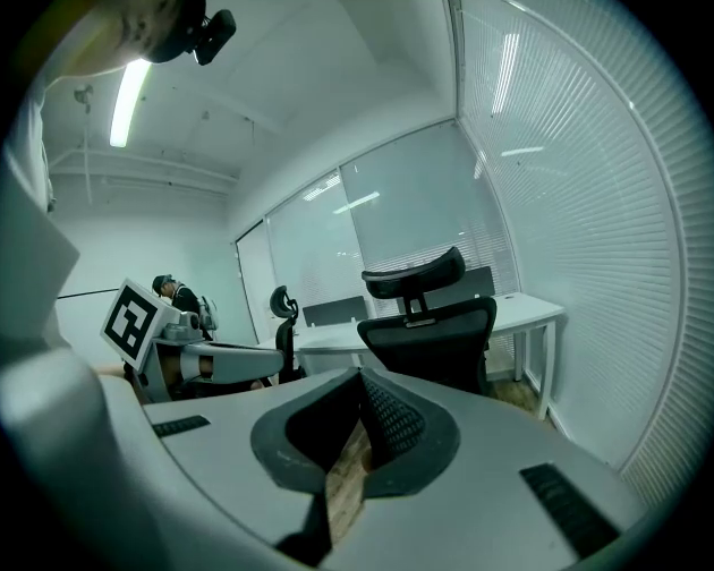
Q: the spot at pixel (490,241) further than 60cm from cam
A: yes
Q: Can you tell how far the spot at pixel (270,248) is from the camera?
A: 220.8cm
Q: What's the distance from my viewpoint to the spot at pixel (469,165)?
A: 112.0cm
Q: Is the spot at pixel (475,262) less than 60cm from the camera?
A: no
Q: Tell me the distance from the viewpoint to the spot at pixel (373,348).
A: 69.6cm
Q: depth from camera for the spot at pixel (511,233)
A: 102.4cm
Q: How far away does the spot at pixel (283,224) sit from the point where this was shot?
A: 205.9cm
